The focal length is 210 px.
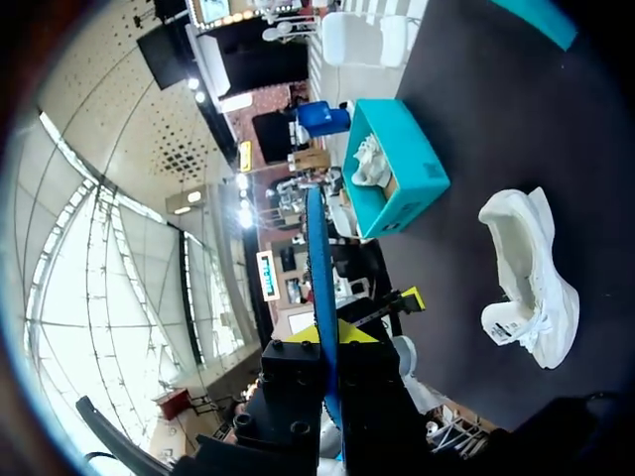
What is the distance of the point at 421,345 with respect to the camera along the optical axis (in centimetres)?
70.5

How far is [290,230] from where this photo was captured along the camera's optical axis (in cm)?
693.1

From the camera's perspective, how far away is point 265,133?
5.734 m

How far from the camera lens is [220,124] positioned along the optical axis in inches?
211.60

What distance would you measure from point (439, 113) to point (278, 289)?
7.132 meters

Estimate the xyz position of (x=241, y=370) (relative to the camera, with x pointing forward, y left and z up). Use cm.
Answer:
(546.7, 293.9, -414.0)

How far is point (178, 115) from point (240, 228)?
449.5cm

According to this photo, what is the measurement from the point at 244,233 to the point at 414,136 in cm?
719.9

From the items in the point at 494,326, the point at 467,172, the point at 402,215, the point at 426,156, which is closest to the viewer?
the point at 494,326

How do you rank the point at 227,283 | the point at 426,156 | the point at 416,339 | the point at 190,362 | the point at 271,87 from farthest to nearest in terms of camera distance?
1. the point at 227,283
2. the point at 271,87
3. the point at 190,362
4. the point at 416,339
5. the point at 426,156

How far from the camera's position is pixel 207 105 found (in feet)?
15.314

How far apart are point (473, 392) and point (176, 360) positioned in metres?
6.064

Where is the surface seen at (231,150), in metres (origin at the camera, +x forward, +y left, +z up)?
(5.974, 3.369, 3.168)

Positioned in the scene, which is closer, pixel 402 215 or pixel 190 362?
pixel 402 215

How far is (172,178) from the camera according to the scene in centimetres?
499.7

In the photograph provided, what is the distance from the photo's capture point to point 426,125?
0.424 m

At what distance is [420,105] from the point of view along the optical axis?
1.357ft

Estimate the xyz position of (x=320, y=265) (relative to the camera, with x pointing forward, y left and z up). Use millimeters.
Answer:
(89, 4, -9)

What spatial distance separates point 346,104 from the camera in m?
2.800

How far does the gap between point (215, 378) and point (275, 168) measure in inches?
268.44

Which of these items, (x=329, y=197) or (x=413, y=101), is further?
(x=329, y=197)

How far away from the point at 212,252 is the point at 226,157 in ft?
10.586

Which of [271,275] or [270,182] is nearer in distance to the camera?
[270,182]
